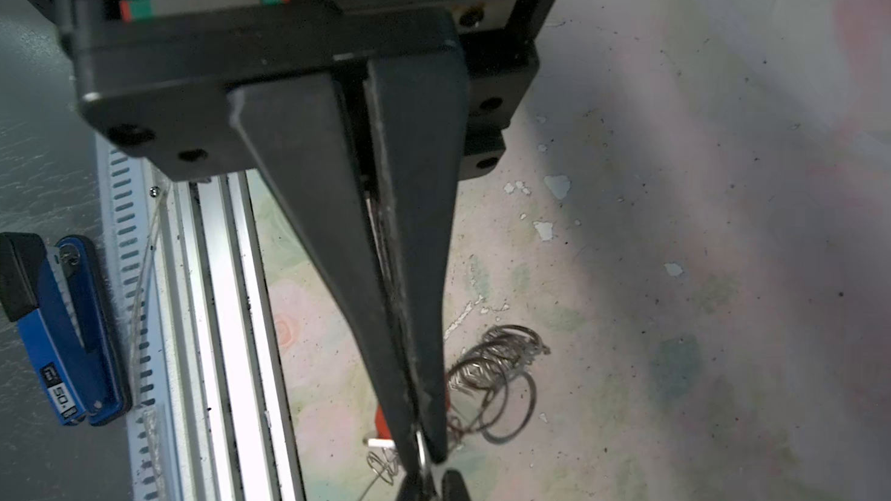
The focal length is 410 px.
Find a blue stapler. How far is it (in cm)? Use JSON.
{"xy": [76, 365], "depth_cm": 31.5}
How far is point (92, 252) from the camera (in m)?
0.369
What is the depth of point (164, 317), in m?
0.351
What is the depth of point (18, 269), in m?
0.312
